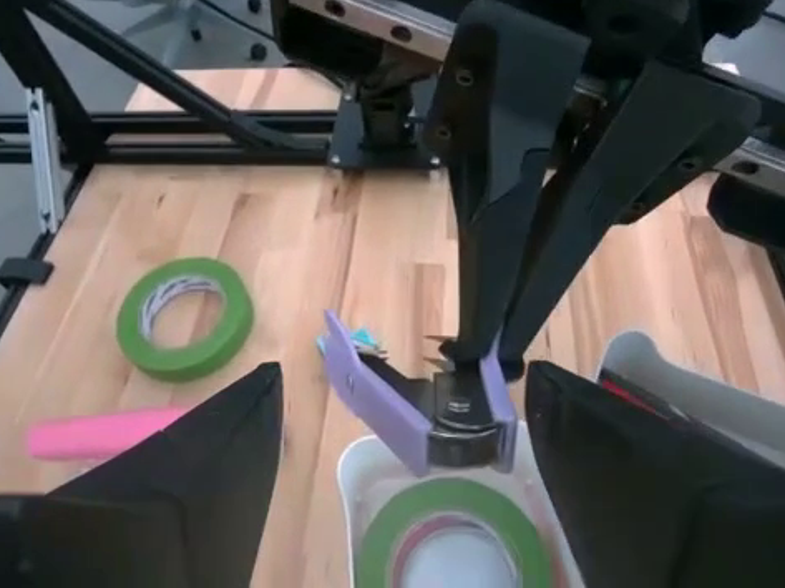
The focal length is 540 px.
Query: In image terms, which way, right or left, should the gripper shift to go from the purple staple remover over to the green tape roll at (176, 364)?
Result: left
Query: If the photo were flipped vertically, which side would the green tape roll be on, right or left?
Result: left
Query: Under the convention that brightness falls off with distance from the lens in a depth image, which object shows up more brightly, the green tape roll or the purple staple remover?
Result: the purple staple remover
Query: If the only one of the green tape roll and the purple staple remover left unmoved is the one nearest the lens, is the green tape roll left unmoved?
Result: no
